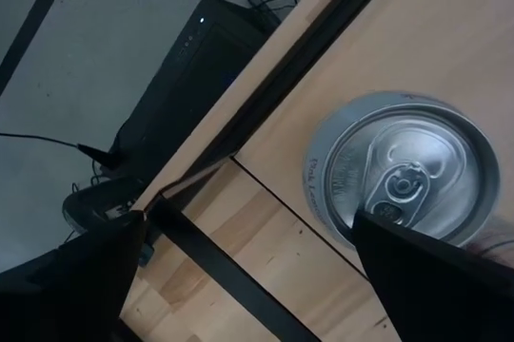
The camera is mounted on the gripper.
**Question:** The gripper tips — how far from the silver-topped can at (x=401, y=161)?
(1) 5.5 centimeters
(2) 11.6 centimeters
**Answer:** (1)

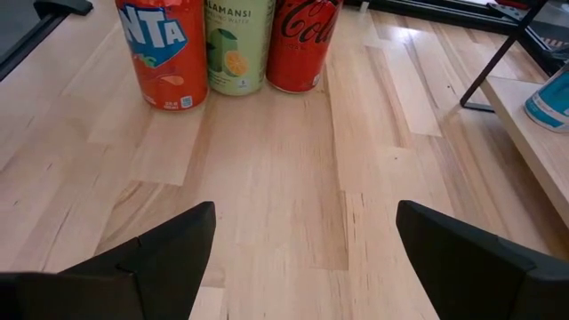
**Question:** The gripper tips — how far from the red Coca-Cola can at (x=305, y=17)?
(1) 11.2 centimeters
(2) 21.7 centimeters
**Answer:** (2)

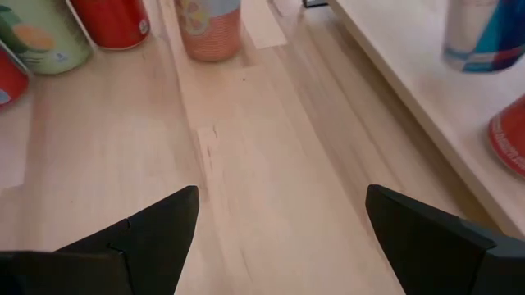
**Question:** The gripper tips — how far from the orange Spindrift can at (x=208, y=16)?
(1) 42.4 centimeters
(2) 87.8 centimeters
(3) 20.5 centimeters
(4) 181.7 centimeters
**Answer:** (3)

